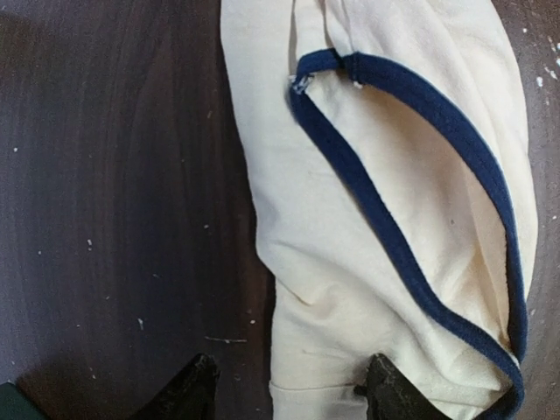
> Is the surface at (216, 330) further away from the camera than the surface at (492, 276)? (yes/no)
yes
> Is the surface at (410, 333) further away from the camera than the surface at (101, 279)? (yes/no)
no
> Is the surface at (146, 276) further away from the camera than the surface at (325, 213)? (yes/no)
yes
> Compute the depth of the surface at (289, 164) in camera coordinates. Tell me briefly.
Roughly 0.091 metres from the viewpoint.
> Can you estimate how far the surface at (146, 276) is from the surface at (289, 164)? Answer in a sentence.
The distance is about 0.078 metres.
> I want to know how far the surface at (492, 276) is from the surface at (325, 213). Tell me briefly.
Estimated: 0.060 metres.
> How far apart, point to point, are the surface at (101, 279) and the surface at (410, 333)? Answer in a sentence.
It comes to 0.139 metres.
